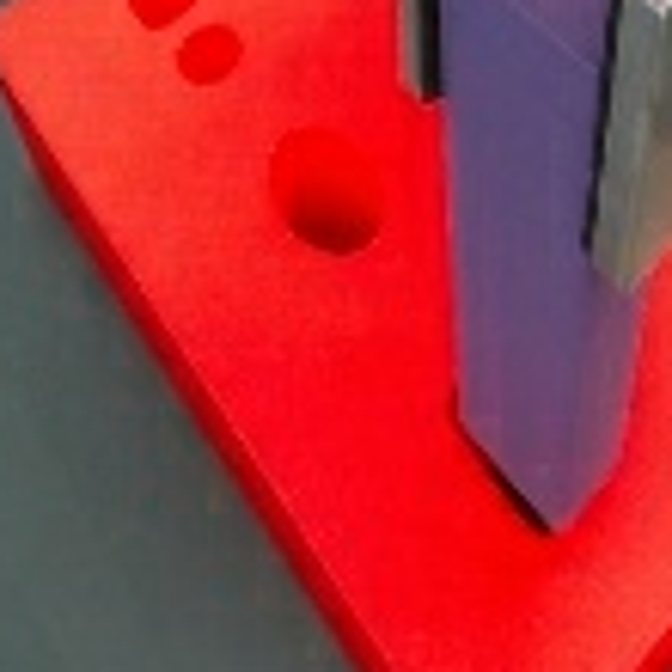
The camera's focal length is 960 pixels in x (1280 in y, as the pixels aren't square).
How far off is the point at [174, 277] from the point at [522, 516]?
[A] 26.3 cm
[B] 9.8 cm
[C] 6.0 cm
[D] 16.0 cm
[B]

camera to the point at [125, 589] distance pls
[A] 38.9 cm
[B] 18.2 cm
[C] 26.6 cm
[C]

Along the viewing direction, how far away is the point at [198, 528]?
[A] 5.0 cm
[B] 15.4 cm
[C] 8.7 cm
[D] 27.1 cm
[D]

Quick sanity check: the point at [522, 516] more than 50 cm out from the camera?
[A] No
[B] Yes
[A]

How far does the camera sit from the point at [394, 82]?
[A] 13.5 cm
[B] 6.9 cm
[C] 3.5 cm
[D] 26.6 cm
[D]

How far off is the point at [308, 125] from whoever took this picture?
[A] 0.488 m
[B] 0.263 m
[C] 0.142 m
[B]

